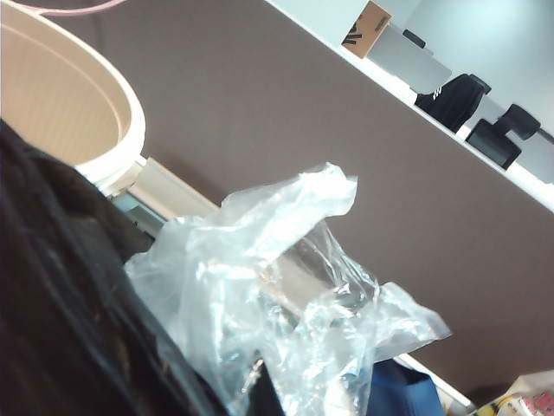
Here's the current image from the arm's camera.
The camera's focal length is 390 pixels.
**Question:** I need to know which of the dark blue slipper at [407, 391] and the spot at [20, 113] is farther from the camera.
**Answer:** the dark blue slipper at [407, 391]

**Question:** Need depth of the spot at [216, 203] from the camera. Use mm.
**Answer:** about 660 millimetres

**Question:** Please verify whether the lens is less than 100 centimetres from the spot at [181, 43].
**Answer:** yes

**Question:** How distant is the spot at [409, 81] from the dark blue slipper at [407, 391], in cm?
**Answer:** about 359.1 centimetres

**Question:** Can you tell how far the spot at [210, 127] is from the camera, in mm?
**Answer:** about 610 millimetres

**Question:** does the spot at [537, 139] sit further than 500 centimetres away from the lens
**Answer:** no

